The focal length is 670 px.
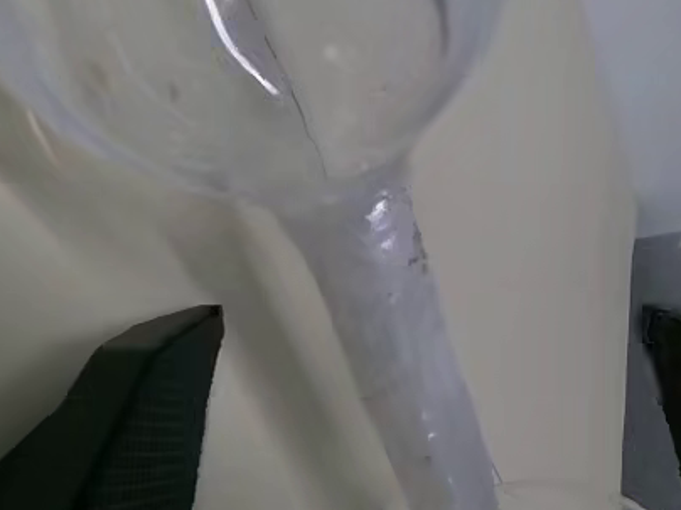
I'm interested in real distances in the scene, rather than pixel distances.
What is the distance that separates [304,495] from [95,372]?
2.60 inches

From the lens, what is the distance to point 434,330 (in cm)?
10.6

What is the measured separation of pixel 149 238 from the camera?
10.3 centimetres

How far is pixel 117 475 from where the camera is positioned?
0.211ft

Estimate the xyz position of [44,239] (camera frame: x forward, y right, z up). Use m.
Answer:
(0.089, -0.039, 0.002)

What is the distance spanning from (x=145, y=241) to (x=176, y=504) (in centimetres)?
4.0

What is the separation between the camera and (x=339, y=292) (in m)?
0.099

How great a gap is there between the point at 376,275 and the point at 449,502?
4.0cm

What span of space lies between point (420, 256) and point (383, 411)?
2.5cm

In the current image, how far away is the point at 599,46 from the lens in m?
0.550

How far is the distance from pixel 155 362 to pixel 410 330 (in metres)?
0.041

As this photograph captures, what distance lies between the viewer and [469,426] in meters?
0.109

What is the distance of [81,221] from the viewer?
0.307 feet

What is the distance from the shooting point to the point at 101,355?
7.6 cm

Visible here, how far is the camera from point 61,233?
91 millimetres

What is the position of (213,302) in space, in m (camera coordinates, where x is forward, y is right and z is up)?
(0.113, -0.021, -0.008)

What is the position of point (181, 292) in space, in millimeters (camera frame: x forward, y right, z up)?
(108, -25, -6)
